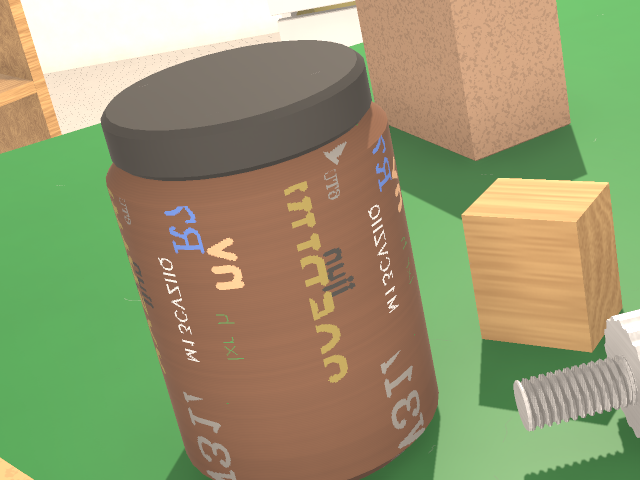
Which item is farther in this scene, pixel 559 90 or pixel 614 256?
pixel 559 90

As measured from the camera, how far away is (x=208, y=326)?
33.6 centimetres

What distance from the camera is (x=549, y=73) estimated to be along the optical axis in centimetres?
58.3

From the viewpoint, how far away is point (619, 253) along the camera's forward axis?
0.463 metres

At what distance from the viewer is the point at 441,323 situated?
0.442m

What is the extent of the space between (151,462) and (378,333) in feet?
0.330

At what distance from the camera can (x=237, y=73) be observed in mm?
354

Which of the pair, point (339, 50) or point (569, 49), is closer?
point (339, 50)

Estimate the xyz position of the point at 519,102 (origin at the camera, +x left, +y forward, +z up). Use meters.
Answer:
(-0.098, 0.580, 0.067)

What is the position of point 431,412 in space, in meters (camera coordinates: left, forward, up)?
(-0.035, 0.375, -0.055)

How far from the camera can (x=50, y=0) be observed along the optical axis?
3.783 m

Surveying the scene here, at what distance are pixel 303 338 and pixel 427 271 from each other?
0.513 feet

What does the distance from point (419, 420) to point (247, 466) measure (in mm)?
55

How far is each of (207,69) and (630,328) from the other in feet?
0.486

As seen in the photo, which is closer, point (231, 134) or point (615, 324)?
point (231, 134)

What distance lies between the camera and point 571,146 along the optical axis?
57.2 centimetres

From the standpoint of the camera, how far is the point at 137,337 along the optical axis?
481 mm
